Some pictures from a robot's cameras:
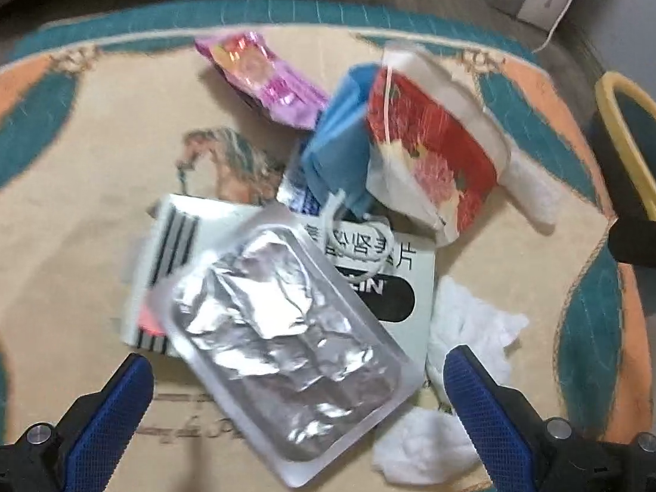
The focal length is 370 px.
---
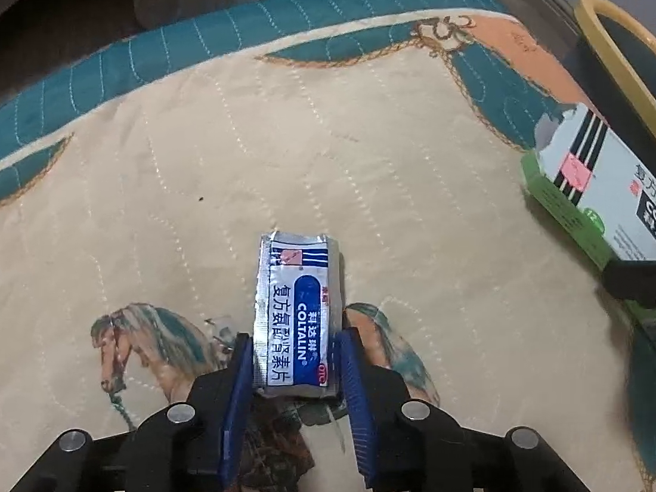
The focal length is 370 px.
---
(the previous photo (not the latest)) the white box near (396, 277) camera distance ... 6.1 inches
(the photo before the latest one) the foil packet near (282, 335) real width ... 2.7 inches
